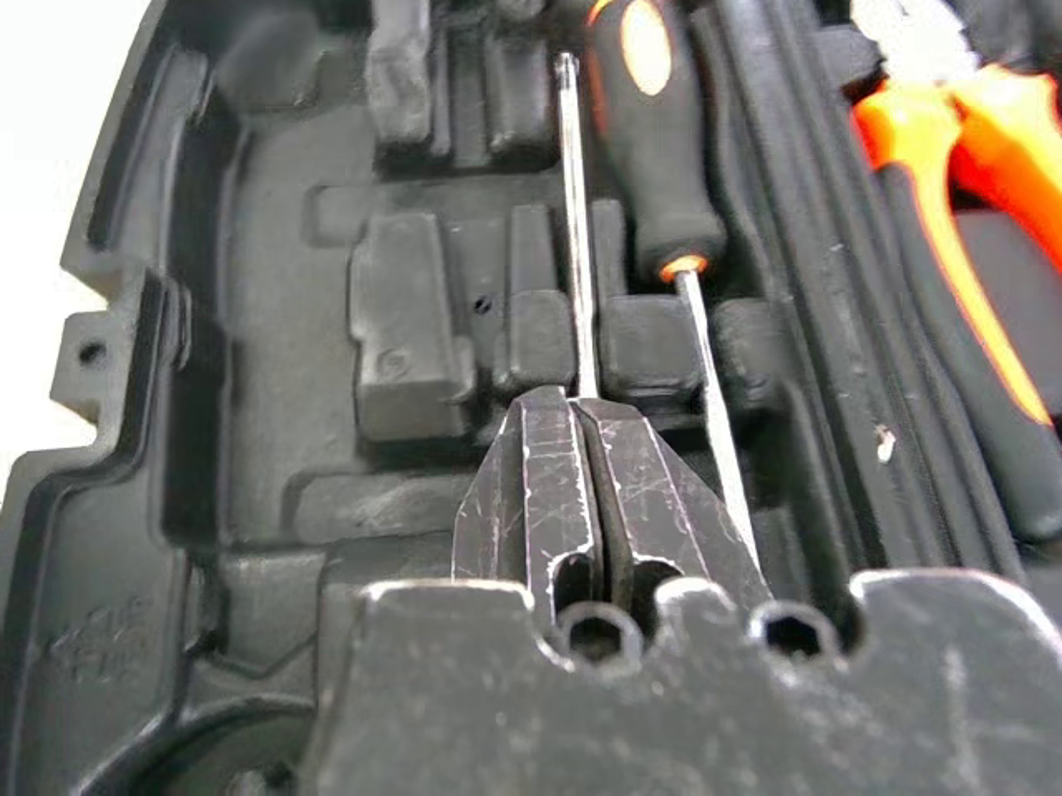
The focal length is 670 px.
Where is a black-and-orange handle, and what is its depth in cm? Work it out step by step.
Pixel: (644, 118)
Opposite edges: (604, 145), (700, 127)
Apparent span = sqrt((700 - 604)^2 + (145 - 127)^2) = 98 px
Actual span ≈ 2.1 cm
Depth = focal length * actual span / apparent span = 670 * 2.1 / 98 = 14.4 cm
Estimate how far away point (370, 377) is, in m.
0.12
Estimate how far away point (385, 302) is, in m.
0.12
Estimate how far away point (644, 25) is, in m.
0.15
